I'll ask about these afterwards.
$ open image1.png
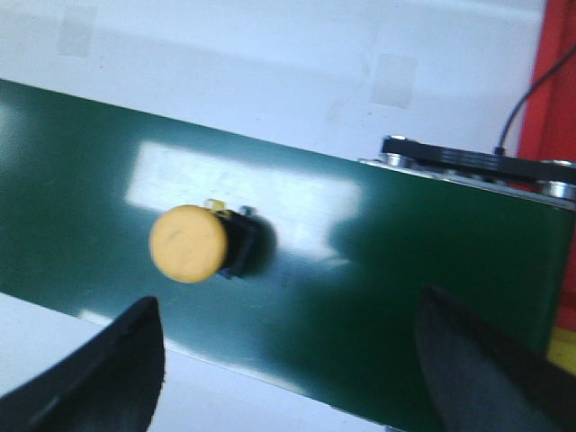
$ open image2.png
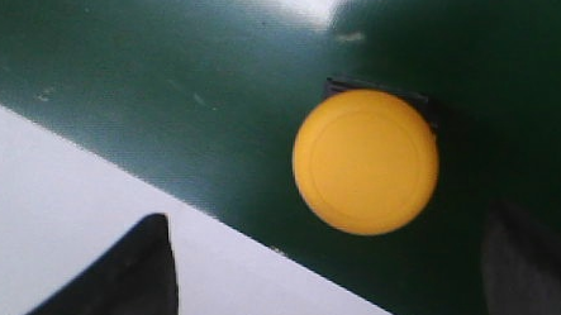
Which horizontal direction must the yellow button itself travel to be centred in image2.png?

left

